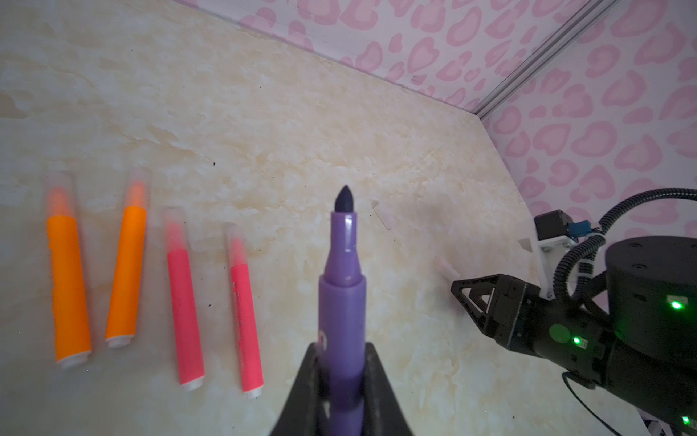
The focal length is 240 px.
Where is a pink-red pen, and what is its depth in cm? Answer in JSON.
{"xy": [243, 302], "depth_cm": 20.9}
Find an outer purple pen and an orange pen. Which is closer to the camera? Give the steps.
Outer purple pen: pixel (342, 282), depth ≈ 6.9 cm
Orange pen: pixel (131, 239), depth ≈ 19.1 cm
Depths: 6.9 < 19.1
Answer: outer purple pen
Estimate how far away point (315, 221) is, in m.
0.29
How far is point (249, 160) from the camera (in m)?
0.29
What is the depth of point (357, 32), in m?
0.47
